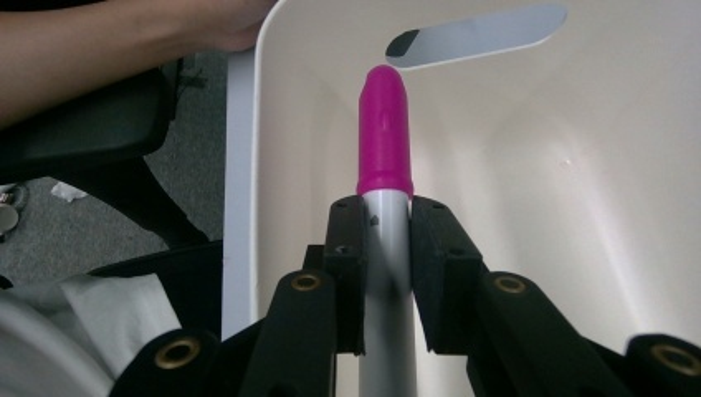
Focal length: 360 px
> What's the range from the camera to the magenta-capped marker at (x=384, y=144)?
4.6 in.
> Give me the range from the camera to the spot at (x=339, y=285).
3.0 in.
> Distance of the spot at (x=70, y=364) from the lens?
11.5 in.
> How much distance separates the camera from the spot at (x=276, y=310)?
2.4 in.
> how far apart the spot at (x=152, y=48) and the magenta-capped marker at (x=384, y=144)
9.9 in.
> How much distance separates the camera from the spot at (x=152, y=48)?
10.9 in.
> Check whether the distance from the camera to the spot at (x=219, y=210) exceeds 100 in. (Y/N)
N.
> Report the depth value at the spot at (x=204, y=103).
47.3 in.
